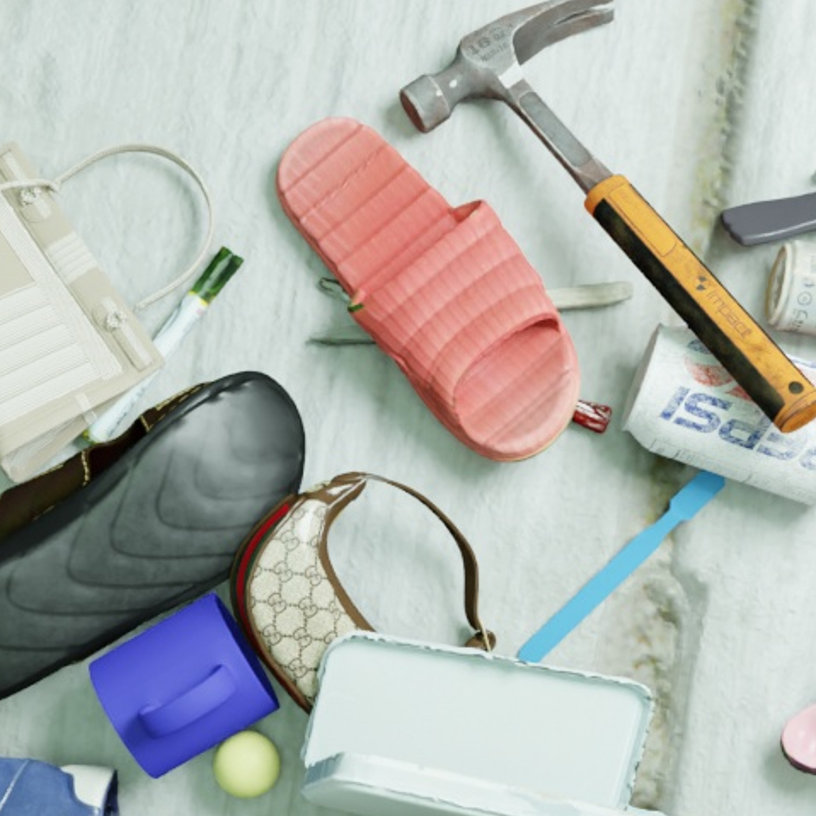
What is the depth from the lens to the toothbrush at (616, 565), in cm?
95.1
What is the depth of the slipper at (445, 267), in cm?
91.9
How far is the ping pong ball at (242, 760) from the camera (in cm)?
93.6
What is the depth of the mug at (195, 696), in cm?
90.2
